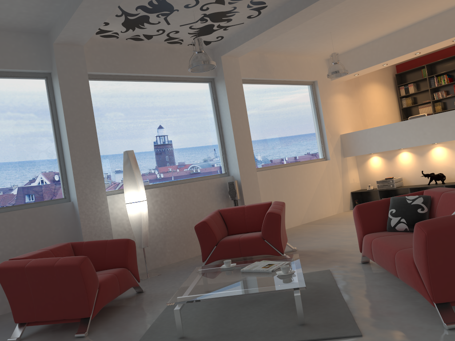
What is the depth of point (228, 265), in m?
3.960
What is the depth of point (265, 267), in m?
3.692
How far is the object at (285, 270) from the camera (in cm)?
340.4
